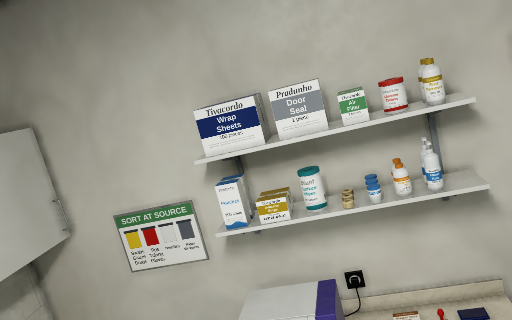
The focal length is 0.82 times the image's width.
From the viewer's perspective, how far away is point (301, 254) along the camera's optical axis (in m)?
2.03

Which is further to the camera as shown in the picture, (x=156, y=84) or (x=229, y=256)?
(x=229, y=256)

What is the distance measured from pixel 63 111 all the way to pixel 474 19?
1888 millimetres

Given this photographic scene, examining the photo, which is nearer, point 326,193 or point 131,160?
point 326,193

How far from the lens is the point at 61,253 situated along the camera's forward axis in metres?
2.28

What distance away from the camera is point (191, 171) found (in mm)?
2034

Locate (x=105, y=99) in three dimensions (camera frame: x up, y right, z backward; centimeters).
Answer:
(29.1, -72.4, -203.2)

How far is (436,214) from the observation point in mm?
1865

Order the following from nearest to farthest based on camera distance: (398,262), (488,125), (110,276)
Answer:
(488,125)
(398,262)
(110,276)

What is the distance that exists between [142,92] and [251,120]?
0.61 m

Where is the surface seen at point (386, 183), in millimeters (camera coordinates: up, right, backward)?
(-104, 579, -1875)

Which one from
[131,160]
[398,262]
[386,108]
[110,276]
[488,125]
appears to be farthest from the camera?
[110,276]

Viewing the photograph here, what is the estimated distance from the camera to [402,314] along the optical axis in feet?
6.21

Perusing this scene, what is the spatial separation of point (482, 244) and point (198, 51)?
1.52 meters

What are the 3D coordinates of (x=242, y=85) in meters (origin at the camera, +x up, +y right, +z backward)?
(0.334, -0.061, -1.894)

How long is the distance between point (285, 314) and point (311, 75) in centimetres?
101.8

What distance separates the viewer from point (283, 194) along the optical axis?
5.817 ft

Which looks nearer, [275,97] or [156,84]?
[275,97]

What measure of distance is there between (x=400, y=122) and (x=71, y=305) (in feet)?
6.51

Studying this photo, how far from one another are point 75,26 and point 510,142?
1.99 m

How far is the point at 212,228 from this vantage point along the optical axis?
2082 millimetres

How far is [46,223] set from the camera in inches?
82.24

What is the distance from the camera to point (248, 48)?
72.93 inches
